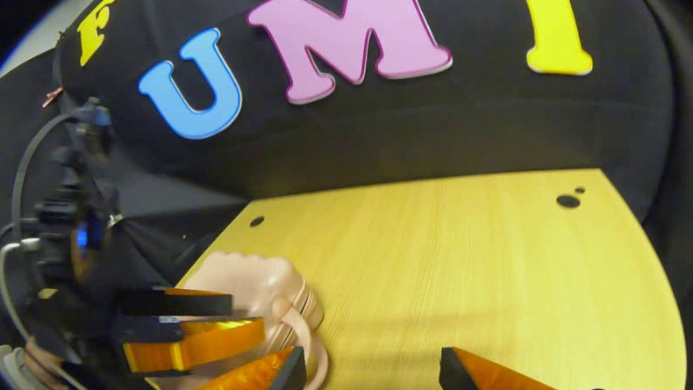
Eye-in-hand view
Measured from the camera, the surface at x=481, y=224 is 0.528 m away.
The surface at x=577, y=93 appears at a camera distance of 0.421 m.
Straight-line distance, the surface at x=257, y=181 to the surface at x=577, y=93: 0.912 m.
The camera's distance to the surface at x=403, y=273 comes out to 0.484 m.
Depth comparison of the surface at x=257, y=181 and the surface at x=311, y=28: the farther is the surface at x=257, y=181.
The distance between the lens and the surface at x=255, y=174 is 0.821 m.
